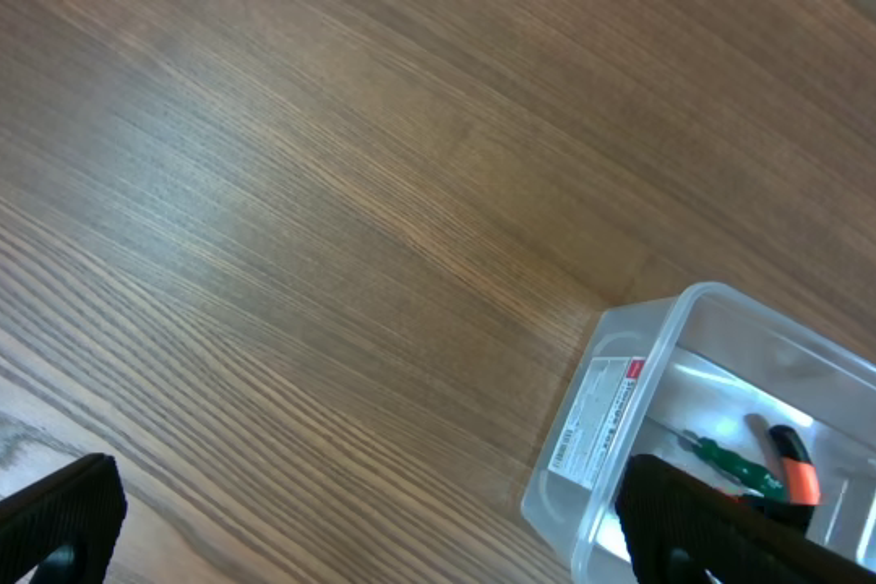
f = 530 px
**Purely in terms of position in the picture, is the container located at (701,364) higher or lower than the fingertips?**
Higher

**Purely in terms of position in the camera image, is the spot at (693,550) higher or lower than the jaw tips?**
Lower

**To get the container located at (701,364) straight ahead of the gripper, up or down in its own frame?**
Down

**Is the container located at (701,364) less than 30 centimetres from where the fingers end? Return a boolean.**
False

